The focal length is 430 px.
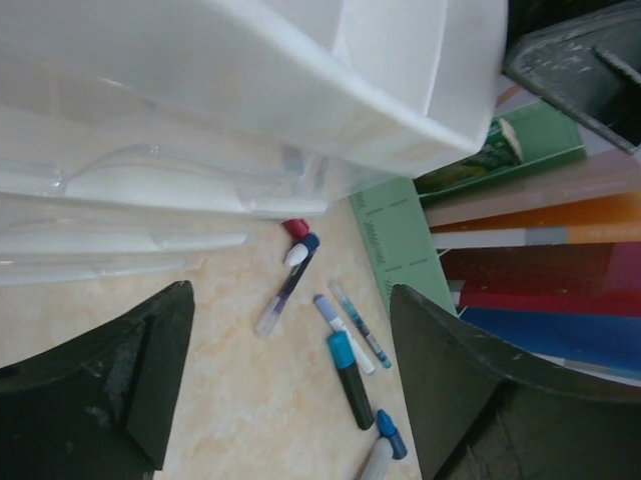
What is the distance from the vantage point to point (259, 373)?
1.205ft

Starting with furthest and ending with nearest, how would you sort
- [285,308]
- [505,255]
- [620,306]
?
[505,255] → [620,306] → [285,308]

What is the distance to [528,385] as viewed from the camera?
68mm

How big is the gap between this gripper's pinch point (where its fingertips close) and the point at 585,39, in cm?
15.2

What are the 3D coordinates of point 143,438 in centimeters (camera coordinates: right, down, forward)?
(-4.1, 4.6, 9.7)

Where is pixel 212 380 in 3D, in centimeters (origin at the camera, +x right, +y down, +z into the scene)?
(-8.3, 10.7, 32.4)

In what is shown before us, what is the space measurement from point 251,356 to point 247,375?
1.7 cm

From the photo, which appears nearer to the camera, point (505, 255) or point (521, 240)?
point (521, 240)

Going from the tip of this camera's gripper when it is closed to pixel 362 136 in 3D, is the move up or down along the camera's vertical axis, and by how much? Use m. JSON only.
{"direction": "up", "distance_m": 0.053}

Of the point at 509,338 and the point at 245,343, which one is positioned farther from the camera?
the point at 509,338

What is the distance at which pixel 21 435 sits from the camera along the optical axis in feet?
0.17

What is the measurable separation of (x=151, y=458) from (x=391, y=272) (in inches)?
19.84

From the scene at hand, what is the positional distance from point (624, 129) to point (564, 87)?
0.04m

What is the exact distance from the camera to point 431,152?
0.585ft

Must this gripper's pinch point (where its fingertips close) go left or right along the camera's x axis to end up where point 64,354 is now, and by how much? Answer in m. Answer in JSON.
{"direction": "left", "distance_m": 0.039}

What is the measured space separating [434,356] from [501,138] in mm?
587

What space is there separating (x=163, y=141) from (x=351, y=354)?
38.8 centimetres

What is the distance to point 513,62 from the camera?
0.565 feet

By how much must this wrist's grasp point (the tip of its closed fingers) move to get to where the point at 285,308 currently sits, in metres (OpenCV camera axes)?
(-0.023, 0.048, 0.274)

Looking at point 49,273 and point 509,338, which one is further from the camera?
point 509,338

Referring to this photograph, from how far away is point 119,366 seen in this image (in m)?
0.08

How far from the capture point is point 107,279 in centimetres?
27.6

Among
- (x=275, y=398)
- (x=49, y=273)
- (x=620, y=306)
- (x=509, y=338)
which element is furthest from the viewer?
(x=509, y=338)

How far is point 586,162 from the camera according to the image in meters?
0.54

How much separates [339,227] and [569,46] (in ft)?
1.30

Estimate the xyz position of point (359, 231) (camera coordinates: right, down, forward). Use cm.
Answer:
(5.1, -1.2, 60.2)

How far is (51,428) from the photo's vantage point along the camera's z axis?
59 mm
